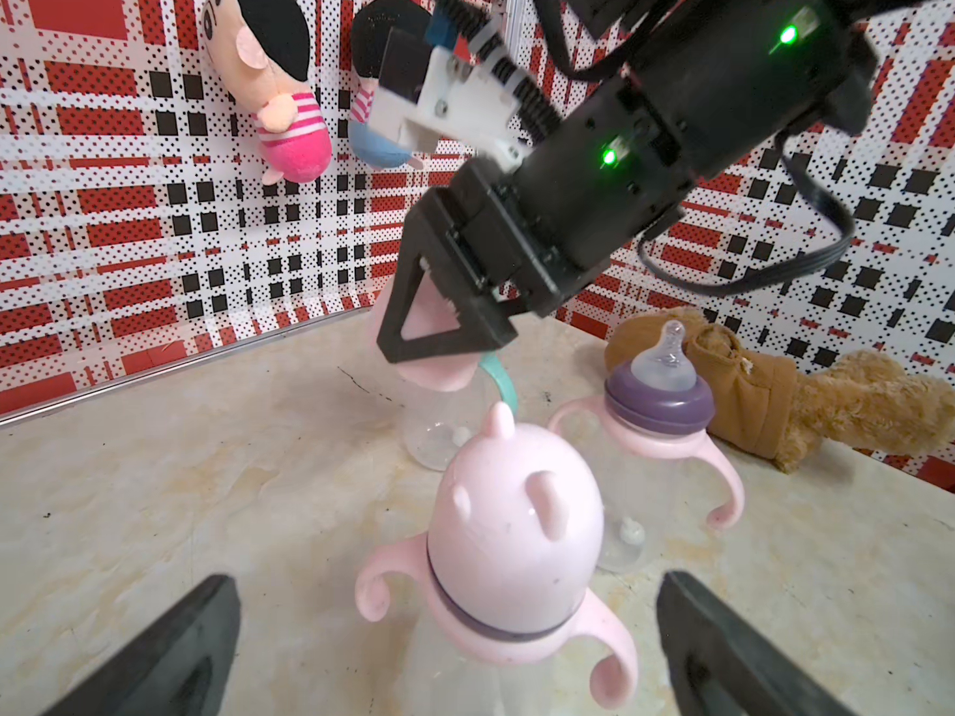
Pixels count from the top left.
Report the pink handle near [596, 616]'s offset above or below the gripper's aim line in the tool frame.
Move 88 mm down.
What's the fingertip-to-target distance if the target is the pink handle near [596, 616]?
I'd put it at 120 mm.
